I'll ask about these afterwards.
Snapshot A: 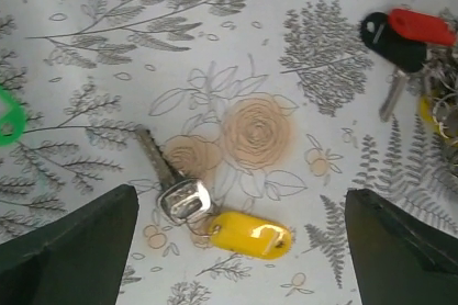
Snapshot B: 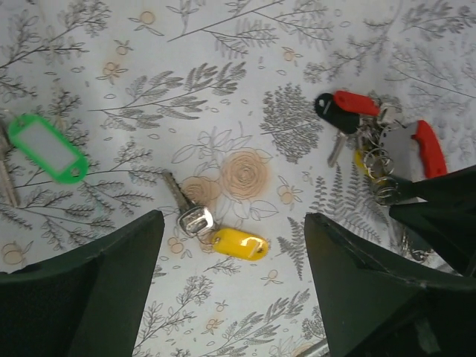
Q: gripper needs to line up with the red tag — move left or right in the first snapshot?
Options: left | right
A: right
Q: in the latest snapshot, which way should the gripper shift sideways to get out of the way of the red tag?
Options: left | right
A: left
